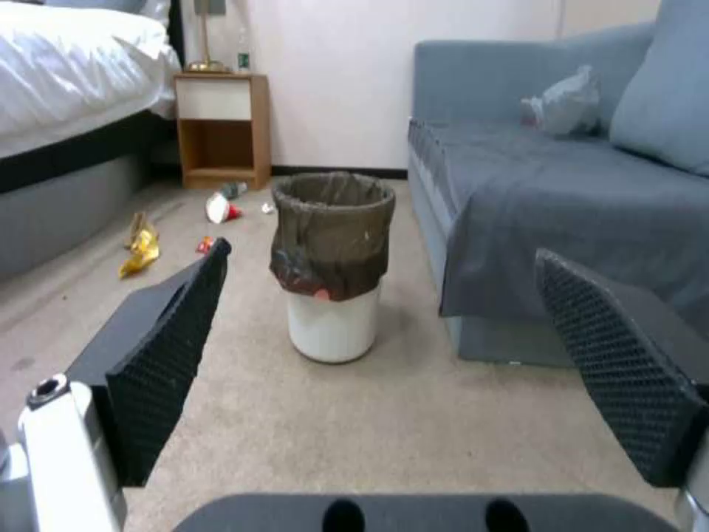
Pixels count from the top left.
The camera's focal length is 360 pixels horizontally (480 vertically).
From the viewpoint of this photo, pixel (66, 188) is 1.148 metres away.
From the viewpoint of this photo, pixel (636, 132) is 0.963 metres away.
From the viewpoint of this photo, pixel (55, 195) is 1.103 metres away.
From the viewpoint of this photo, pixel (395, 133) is 1.983 metres away.
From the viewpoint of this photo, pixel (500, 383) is 0.680 metres away.
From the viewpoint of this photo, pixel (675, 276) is 0.612 metres away.
